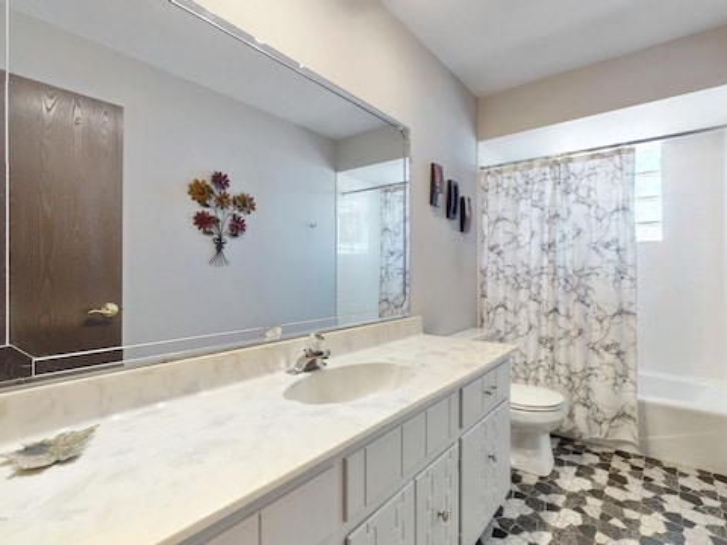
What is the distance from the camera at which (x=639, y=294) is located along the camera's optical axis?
2.62m

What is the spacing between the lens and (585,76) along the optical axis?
2.08 meters

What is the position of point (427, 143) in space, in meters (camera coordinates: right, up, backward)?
(0.40, 0.77, -2.06)

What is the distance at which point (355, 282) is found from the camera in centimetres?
169

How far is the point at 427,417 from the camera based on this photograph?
1.05m

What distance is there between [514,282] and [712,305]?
1.49 meters

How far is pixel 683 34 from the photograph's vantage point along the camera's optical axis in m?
1.73

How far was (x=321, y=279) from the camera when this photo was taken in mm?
1534

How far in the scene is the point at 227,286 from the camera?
1207 millimetres

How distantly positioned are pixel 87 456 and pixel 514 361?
2.43m

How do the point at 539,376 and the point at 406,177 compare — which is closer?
the point at 406,177

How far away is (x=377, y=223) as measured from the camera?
5.96 feet

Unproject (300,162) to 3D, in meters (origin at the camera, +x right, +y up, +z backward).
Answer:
(-0.24, 0.44, -1.46)

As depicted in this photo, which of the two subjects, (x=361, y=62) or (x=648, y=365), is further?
(x=648, y=365)

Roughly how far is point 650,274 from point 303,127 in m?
2.85

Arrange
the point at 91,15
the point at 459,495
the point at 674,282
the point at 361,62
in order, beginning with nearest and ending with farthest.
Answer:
the point at 91,15 → the point at 459,495 → the point at 361,62 → the point at 674,282

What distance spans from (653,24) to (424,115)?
1.27 metres

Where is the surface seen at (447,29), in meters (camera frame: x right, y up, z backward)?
(0.47, 1.33, -1.89)

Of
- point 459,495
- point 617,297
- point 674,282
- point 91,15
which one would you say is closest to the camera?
point 91,15

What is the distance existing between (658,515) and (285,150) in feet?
7.58

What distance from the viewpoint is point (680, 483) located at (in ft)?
5.59

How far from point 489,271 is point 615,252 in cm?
83
